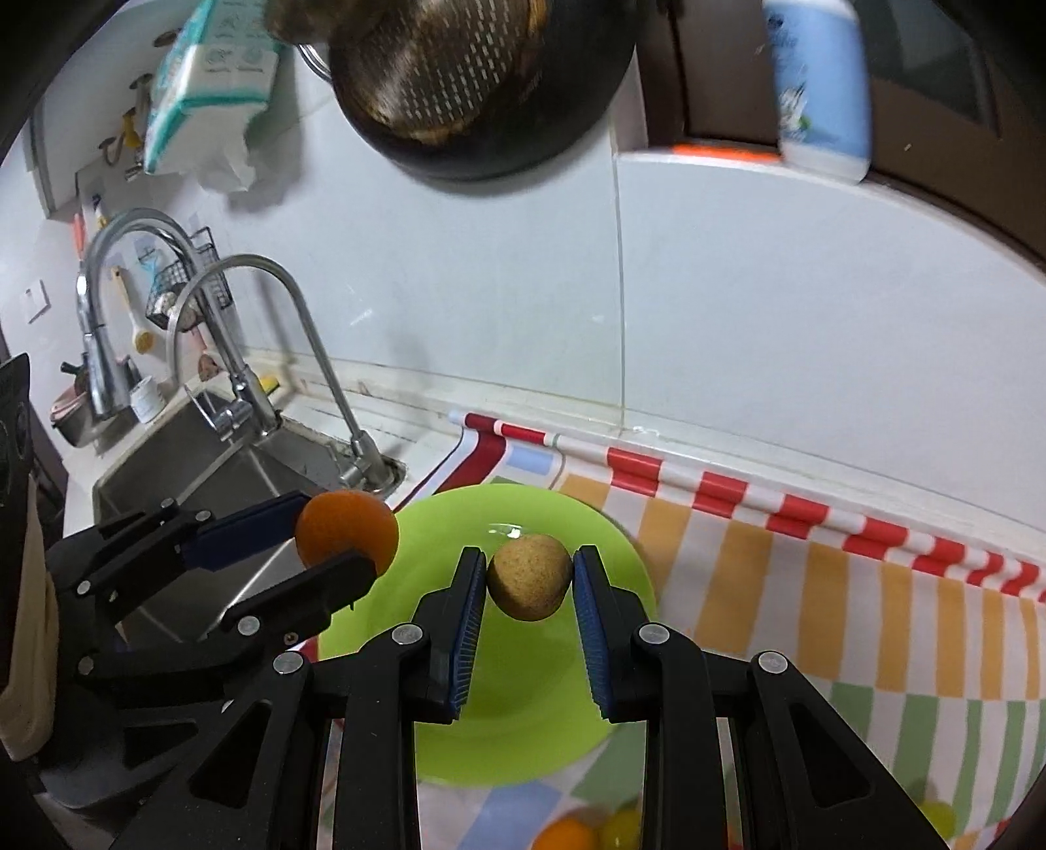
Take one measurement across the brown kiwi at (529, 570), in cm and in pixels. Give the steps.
Real size ≈ 2.7 cm
Edge pixels: (529, 533), (529, 621)
Size in pixels = 621 − 533 = 88 px
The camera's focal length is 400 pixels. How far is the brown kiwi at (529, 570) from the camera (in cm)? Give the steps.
Depth = focal length × real size ÷ size in pixels = 400 × 2.7 ÷ 88 = 12.3 cm
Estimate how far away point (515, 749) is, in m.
0.172
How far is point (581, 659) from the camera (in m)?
0.215
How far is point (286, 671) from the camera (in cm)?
6.1
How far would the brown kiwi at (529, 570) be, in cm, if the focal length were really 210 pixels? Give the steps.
Depth = focal length × real size ÷ size in pixels = 210 × 2.7 ÷ 88 = 6.4 cm
